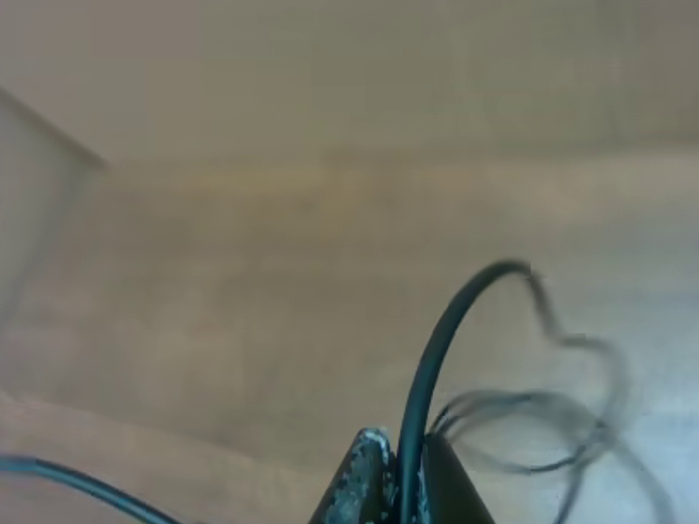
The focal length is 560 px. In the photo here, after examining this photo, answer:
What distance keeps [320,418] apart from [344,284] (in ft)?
0.49

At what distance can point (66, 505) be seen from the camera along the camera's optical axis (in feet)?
2.30

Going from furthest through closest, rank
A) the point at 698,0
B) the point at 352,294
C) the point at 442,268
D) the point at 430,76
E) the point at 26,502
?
1. the point at 26,502
2. the point at 352,294
3. the point at 442,268
4. the point at 430,76
5. the point at 698,0

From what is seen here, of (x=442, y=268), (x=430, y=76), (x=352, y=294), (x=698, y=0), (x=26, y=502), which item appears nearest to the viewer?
(x=698, y=0)

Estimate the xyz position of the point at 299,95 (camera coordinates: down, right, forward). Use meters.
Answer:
(-0.191, -0.055, 0.645)

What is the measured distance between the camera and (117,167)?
97.4cm

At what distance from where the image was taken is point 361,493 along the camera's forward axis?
70mm

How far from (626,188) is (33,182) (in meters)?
0.91

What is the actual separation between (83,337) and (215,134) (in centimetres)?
33.8

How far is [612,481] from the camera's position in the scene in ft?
1.40

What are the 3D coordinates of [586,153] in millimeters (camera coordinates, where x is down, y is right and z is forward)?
(-114, 250, 560)

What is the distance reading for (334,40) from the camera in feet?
1.80

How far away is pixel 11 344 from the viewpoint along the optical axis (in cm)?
89.7

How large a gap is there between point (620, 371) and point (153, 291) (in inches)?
23.75

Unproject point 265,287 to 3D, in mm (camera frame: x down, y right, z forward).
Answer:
(31, -100, 697)

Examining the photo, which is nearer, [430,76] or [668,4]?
[668,4]

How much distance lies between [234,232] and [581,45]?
1.612 feet

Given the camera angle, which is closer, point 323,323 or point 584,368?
point 584,368

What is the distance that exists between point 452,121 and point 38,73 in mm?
549

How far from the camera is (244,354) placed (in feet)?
2.19

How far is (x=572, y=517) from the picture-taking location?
0.43 metres

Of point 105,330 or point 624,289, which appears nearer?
point 624,289

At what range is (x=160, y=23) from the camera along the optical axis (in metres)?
0.60
